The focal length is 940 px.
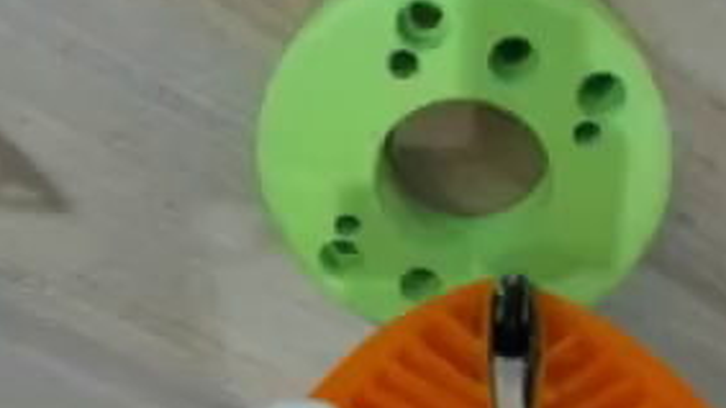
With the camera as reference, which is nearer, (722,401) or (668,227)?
(668,227)

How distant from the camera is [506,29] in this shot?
7.32 inches

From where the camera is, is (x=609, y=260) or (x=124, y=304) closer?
(x=609, y=260)

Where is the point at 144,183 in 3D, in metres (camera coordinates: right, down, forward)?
(-0.051, -0.004, 0.235)

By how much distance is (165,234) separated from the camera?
0.24m

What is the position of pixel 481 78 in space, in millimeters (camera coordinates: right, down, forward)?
(24, -25, 190)

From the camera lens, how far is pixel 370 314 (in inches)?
8.42

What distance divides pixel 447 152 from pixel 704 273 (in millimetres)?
73

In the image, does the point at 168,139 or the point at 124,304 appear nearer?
the point at 168,139

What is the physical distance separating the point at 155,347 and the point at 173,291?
20mm

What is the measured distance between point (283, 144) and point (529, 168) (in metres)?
0.06

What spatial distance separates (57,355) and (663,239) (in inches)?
6.48

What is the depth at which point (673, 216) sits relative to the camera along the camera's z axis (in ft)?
0.72

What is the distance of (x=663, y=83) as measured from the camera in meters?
0.20

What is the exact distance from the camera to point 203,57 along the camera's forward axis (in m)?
0.22

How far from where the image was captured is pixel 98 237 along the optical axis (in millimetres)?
245

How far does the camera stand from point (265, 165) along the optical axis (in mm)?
203
